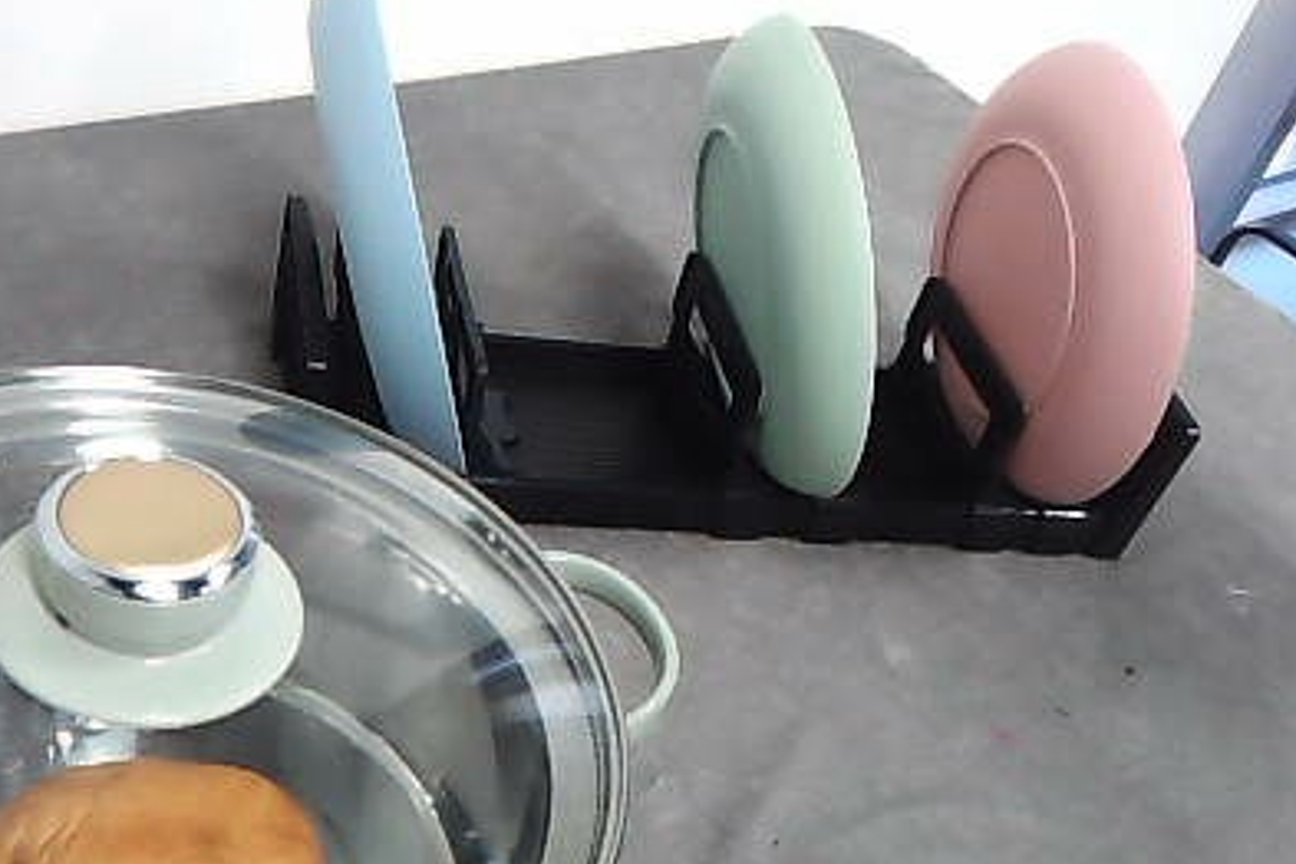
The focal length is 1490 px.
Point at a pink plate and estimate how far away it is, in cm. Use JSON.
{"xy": [1066, 219], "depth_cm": 61.6}
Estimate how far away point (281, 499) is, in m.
0.444
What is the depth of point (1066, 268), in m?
0.615
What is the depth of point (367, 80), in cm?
50.7
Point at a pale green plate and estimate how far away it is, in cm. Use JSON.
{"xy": [783, 189], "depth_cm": 56.8}
